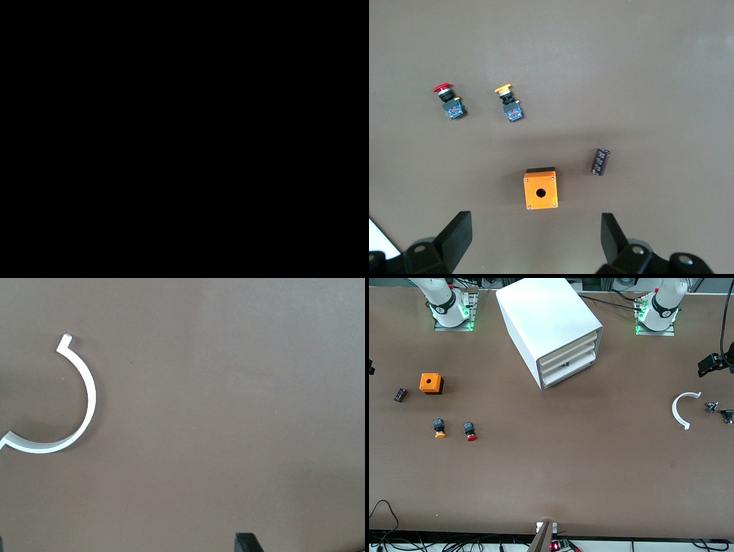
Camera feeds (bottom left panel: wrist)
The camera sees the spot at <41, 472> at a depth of 574 millimeters.
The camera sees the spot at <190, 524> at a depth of 609 millimeters.
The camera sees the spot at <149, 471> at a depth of 585 millimeters.
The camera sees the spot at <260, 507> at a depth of 609 millimeters.
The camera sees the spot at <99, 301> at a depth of 520 millimeters.
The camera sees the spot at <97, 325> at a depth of 528 millimeters.
